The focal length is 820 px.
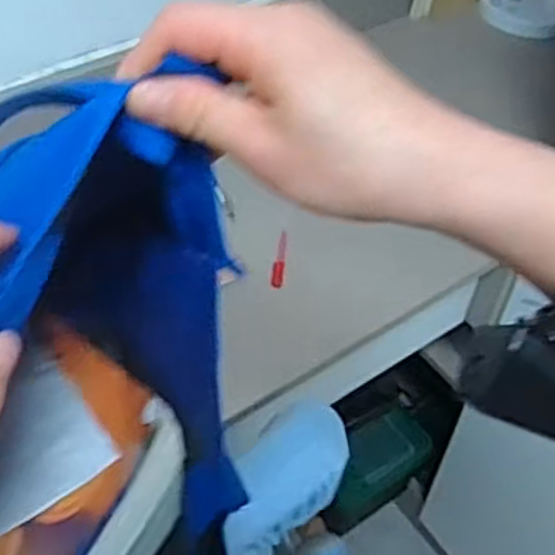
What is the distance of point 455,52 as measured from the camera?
1257 mm

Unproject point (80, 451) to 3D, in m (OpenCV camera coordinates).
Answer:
(-0.110, 0.096, 0.470)

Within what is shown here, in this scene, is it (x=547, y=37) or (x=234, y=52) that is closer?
(x=234, y=52)

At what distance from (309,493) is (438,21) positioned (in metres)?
0.88

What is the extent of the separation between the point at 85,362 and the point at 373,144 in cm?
33.0

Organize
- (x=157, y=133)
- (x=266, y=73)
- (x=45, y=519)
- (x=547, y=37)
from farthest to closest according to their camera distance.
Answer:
(x=547, y=37) → (x=45, y=519) → (x=157, y=133) → (x=266, y=73)

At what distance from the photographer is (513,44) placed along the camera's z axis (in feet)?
4.09

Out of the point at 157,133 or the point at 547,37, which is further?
the point at 547,37

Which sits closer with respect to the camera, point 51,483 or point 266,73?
point 266,73

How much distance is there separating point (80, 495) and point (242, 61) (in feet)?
0.91

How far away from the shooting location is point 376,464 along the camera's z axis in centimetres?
140.8

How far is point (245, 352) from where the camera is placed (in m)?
1.13

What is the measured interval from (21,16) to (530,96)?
76.9cm

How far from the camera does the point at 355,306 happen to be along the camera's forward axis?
3.551 ft

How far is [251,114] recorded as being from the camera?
28.1 cm

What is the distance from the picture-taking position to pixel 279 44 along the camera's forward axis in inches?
10.57

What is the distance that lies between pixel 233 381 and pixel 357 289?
21.1 centimetres

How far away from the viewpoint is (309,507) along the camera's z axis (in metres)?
0.59

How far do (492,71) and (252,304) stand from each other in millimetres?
536

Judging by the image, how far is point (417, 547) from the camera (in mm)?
1515

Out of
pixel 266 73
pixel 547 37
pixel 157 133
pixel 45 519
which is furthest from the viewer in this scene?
pixel 547 37

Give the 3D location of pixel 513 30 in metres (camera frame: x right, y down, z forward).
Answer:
(0.364, -0.383, 1.242)

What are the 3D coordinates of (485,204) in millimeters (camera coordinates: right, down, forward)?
(67, -24, 265)
